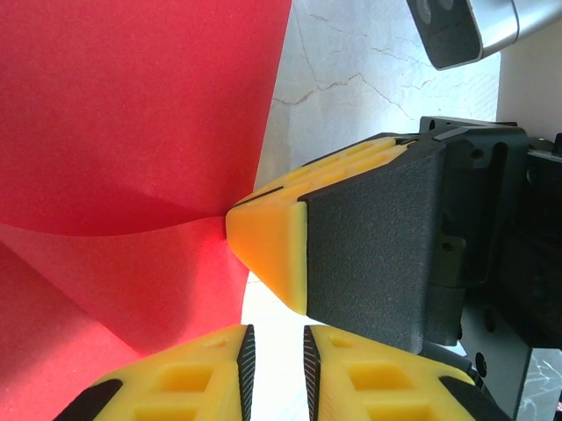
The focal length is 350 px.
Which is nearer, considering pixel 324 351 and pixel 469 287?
pixel 324 351

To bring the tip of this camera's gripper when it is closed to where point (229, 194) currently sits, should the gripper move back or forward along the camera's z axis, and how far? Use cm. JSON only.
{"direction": "forward", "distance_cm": 3.2}

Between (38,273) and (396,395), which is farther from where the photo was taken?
(38,273)

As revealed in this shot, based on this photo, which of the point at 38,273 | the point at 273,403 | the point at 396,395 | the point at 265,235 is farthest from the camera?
the point at 273,403

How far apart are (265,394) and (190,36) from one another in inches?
6.68

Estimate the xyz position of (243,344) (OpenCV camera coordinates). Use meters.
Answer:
(-0.007, 0.030, 0.078)

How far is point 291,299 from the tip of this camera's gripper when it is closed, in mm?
13

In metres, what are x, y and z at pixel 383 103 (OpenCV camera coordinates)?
(0.062, -0.063, 0.199)

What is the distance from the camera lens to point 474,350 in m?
0.10

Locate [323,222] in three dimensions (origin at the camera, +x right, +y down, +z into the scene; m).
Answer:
(0.013, 0.003, 0.091)

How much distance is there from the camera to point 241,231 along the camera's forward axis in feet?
0.37

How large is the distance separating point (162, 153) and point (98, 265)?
1.40 inches

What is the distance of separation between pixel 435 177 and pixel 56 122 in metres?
0.09

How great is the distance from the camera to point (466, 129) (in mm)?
89

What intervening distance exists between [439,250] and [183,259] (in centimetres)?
7.9

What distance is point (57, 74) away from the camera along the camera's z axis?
0.07 m

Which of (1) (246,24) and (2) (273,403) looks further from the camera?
(2) (273,403)

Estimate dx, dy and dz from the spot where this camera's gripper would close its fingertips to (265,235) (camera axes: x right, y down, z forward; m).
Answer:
(-0.004, -0.028, 0.010)

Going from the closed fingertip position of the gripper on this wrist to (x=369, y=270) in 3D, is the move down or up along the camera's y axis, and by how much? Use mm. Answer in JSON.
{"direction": "up", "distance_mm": 19}

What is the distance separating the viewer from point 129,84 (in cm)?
8.7

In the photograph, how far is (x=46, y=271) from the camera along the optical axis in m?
0.08

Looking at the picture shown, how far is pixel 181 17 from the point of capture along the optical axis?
9.3 centimetres

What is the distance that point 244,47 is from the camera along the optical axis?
112mm

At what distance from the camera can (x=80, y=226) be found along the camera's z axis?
8.7 cm

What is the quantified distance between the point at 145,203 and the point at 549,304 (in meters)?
0.10

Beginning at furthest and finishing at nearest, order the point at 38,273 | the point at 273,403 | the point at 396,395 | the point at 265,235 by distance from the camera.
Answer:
the point at 273,403 → the point at 265,235 → the point at 38,273 → the point at 396,395

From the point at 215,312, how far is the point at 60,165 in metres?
0.08
